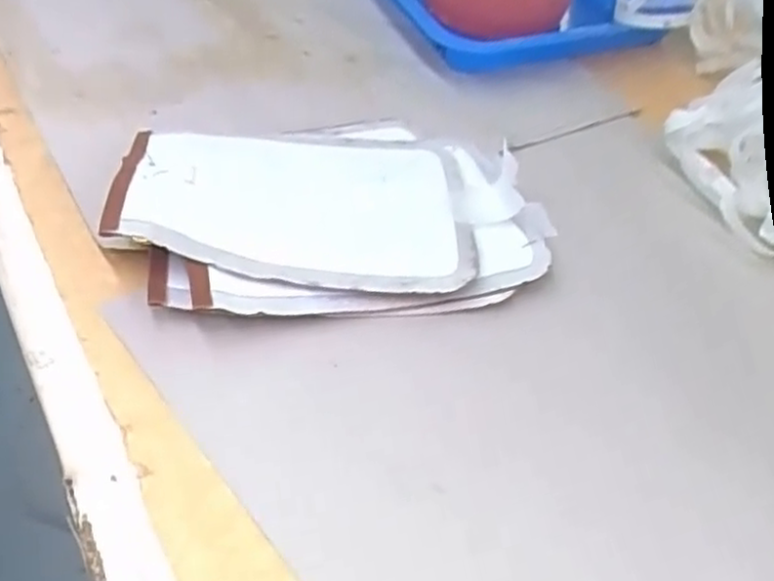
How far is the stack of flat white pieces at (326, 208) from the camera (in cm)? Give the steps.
Edge pixels: (99, 230), (548, 216)
Actual size: about 23.8 cm
Size in the image = sqrt((548 - 99)^2 + (230 - 216)^2) = 449 px
Focal length: about 740 px
Depth = focal length * actual size / size in the image = 740 * 23.8 / 449 = 39.2 cm
